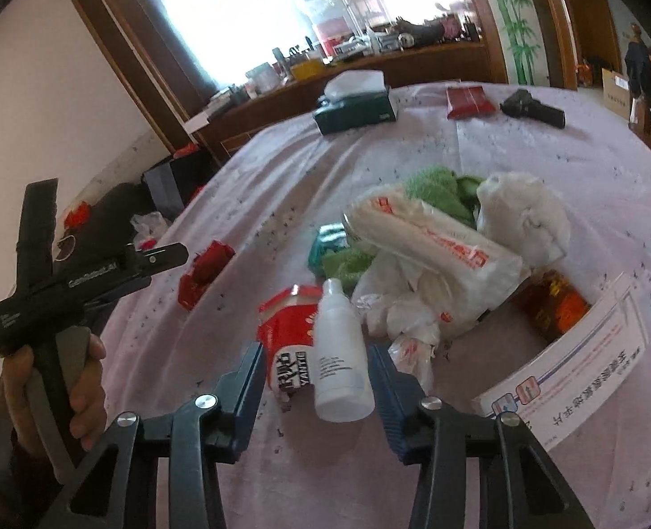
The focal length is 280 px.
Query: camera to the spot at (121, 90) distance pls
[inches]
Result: Maybe 36.8 inches.
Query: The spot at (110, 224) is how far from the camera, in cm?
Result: Looks like 97.5 centimeters.
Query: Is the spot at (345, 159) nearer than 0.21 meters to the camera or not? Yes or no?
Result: No.
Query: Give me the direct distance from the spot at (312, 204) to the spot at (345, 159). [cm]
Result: ~10.4 centimeters
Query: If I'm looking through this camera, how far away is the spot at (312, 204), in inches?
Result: I'd say 13.2 inches.
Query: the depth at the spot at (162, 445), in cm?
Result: About 5.6 centimeters from the camera.
